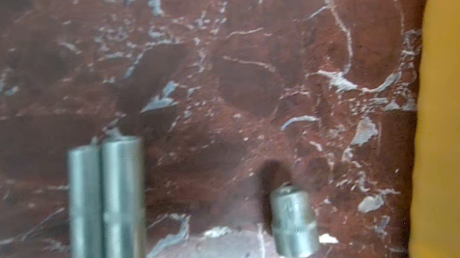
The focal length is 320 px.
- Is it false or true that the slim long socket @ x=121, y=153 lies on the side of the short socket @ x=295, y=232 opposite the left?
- False.
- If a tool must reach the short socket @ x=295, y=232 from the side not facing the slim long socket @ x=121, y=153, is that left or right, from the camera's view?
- Right.
